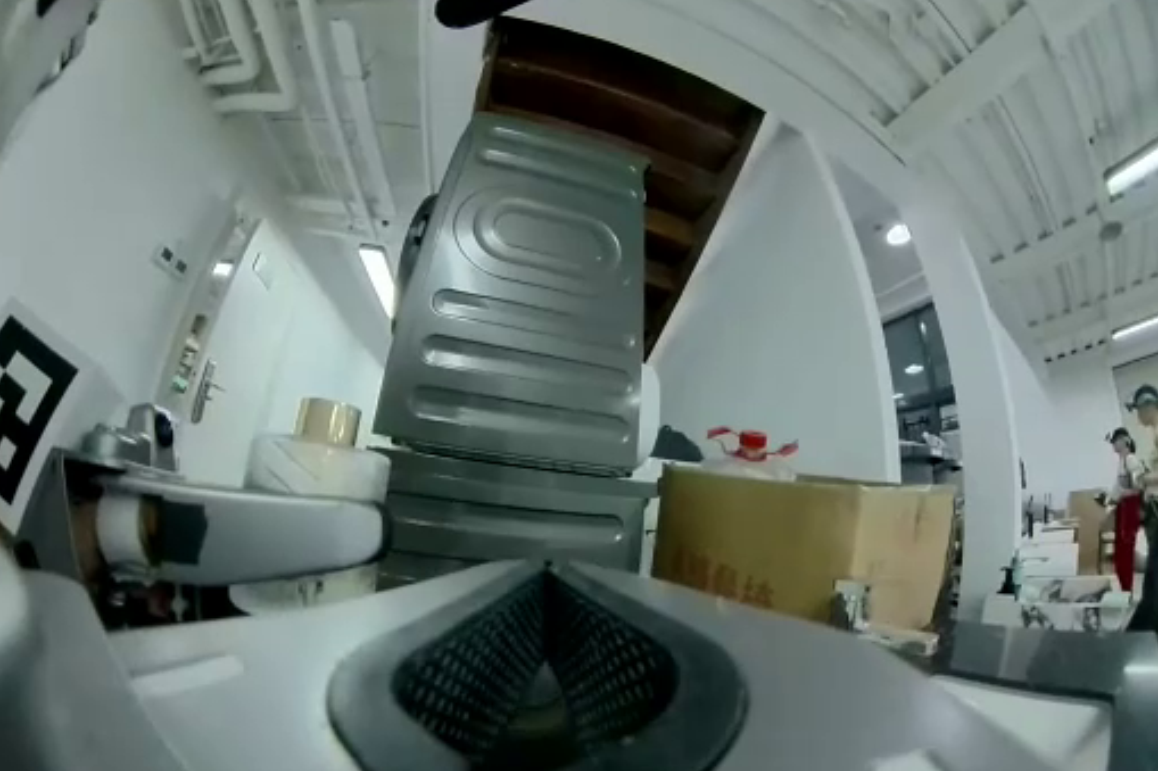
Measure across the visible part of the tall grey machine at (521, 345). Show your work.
Real span ≈ 46.1 cm
Edge pixels: (392, 350), (642, 342)
Span in the image = √((642 − 392)² + (350 − 342)²) = 250 px
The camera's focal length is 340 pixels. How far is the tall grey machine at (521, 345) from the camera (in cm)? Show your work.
Depth = focal length × real span / span in the image = 340 × 46.1 / 250 = 62.7 cm
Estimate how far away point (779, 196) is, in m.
1.216
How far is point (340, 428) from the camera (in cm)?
13.8
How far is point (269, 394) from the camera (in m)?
2.061
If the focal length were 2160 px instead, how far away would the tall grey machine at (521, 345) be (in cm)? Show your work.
Depth = focal length × real span / span in the image = 2160 × 46.1 / 250 = 398.3 cm
